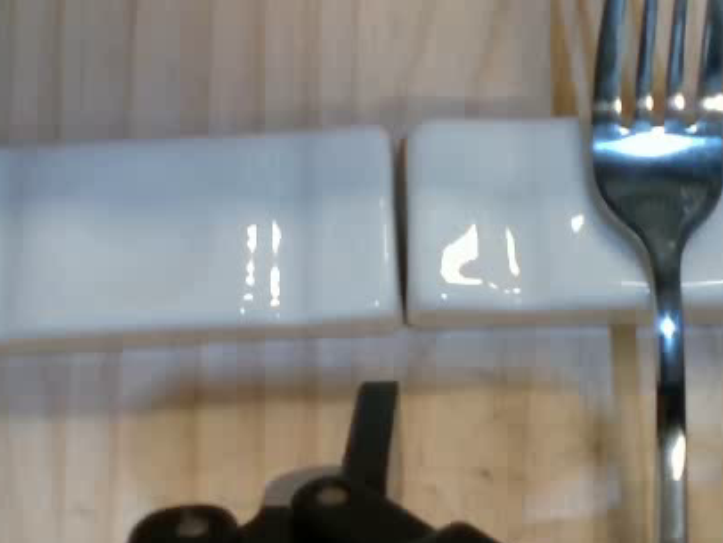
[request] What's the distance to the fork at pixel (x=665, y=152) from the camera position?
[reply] About 209 mm from the camera.
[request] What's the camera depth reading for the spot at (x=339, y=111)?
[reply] 241 mm from the camera.
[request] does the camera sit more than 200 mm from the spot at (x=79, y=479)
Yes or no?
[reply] yes
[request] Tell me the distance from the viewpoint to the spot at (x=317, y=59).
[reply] 243 mm from the camera.
